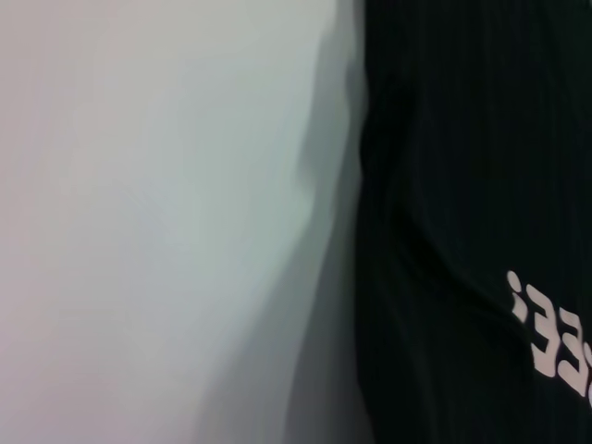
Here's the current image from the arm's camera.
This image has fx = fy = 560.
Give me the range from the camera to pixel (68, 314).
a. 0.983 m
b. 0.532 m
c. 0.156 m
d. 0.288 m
c.
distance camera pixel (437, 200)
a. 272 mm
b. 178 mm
a.
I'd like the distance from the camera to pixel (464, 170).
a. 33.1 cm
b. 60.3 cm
a.
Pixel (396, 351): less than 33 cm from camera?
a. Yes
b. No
a.
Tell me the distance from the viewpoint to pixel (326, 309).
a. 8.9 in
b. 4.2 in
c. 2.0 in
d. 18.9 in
a.
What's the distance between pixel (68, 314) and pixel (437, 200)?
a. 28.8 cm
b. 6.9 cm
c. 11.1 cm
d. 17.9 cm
d.
